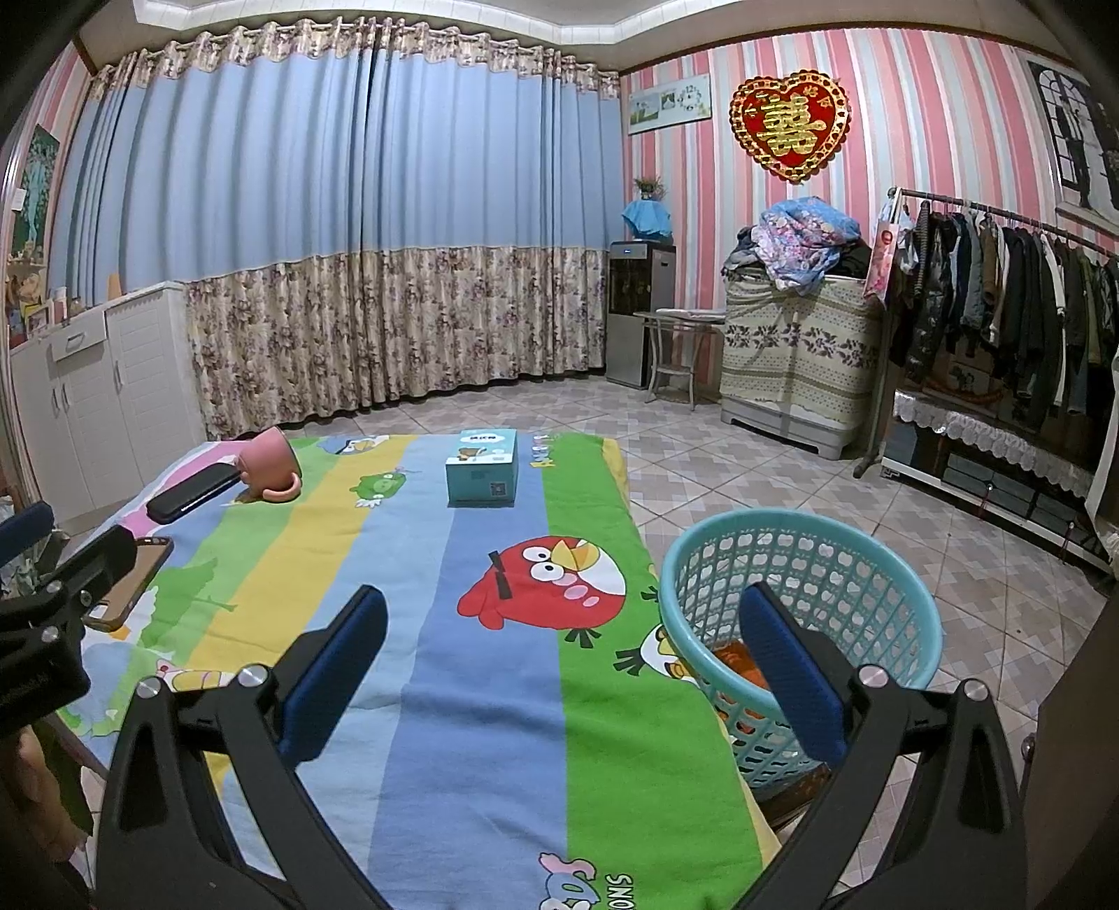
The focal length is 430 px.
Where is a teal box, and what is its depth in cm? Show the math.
Location: (483, 465)
Edge pixels: (445, 466), (517, 466)
Apparent size = 517 - 445 = 72 px
Actual size ≈ 7.5 cm
Distance = focal length · actual size / apparent size = 430 · 7.5 / 72 = 44.8 cm
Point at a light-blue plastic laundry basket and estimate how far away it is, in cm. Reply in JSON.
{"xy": [837, 579], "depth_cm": 36.3}
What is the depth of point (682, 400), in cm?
264.9
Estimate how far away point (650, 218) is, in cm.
257.2
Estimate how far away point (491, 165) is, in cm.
227.3
